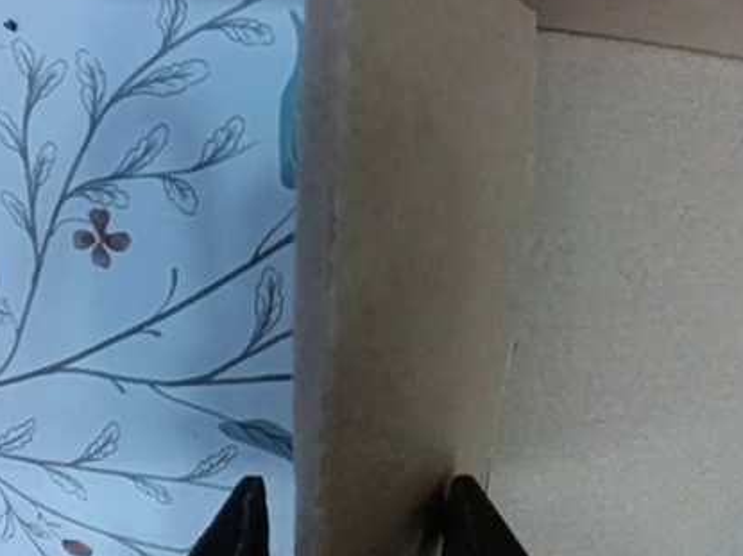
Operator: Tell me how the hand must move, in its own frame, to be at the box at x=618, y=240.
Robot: Right: 53 mm; up: 29 mm; forward: 40 mm.
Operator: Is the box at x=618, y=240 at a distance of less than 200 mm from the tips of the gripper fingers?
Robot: Yep.
